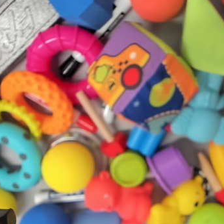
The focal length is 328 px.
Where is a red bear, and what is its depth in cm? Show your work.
Pixel: (117, 200)
Opposite edges: (84, 194), (148, 211)
Size in the image = sqrt((148 - 84)^2 + (211 - 194)^2) = 66 px
True size: about 8.1 cm
Distance = focal length * true size / size in the image = 328 * 8.1 / 66 = 40.3 cm
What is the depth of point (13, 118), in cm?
41.5
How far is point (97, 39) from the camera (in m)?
0.370
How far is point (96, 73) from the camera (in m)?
0.338
